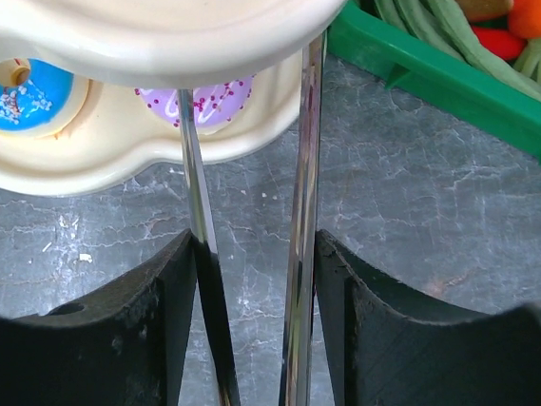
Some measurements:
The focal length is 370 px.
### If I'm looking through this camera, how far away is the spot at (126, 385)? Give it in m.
0.069 m

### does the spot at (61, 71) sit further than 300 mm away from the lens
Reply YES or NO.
NO

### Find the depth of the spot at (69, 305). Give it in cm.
7.9 cm

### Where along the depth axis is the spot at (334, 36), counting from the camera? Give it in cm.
23.0 cm

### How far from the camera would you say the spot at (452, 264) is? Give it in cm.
26.5 cm

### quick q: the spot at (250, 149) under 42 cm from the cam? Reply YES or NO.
YES

